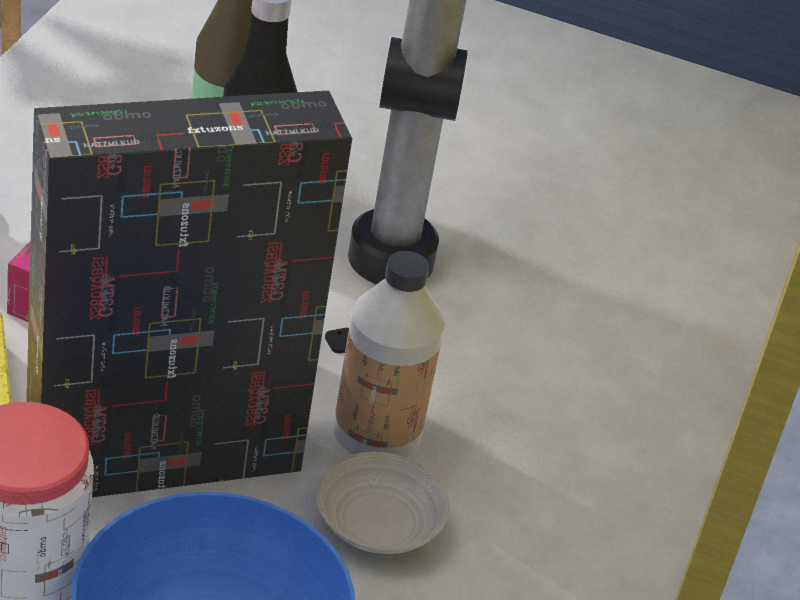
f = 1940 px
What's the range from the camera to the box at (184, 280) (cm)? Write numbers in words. one hundred twenty-seven centimetres
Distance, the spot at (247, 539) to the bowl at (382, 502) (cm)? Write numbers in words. thirteen centimetres
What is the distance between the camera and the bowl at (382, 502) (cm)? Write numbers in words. one hundred forty-one centimetres
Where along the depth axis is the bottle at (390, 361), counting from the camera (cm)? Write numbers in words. one hundred thirty-eight centimetres
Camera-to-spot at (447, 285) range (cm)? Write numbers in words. one hundred sixty-two centimetres
